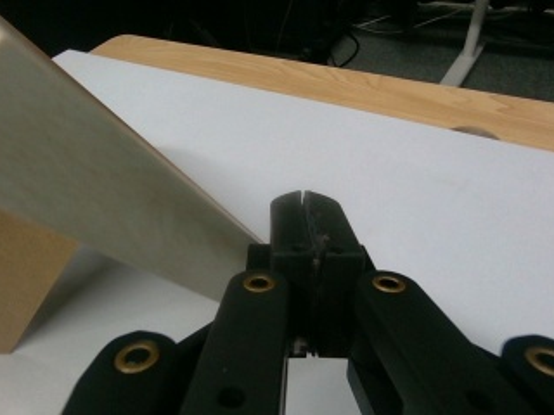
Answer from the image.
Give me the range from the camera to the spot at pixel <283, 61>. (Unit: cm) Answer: The spot at pixel <283, 61> sits about 47.0 cm away.
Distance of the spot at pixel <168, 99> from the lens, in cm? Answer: It's roughly 40.6 cm from the lens.
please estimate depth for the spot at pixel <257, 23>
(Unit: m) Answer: Roughly 1.513 m.
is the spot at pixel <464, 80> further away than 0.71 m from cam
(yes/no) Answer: Yes.
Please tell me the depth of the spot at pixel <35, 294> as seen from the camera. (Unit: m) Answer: I'd estimate 0.198 m.
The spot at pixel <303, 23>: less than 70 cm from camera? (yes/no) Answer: No.
